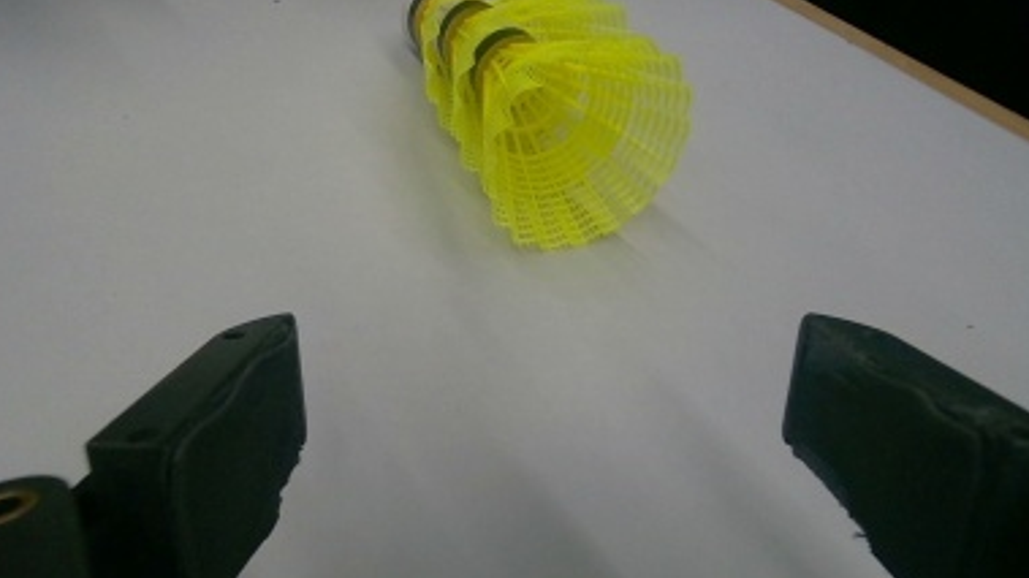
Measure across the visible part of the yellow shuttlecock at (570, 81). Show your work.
Physical size ~ 6.3 cm
Edge pixels: (459, 144), (648, 38)
Size in pixels = sqrt((648 - 459)**2 + (144 - 38)**2) = 217 px
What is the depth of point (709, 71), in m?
0.288
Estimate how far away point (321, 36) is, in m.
0.243
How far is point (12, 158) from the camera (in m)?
0.167
